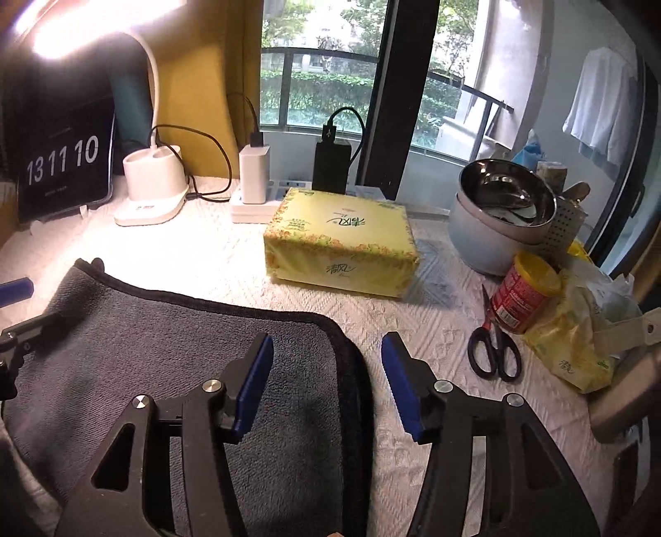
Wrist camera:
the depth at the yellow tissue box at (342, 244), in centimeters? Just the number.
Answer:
18.7
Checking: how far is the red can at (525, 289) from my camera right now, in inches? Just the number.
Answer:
6.9
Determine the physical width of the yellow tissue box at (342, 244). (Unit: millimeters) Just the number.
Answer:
120
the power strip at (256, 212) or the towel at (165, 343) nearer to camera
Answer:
towel
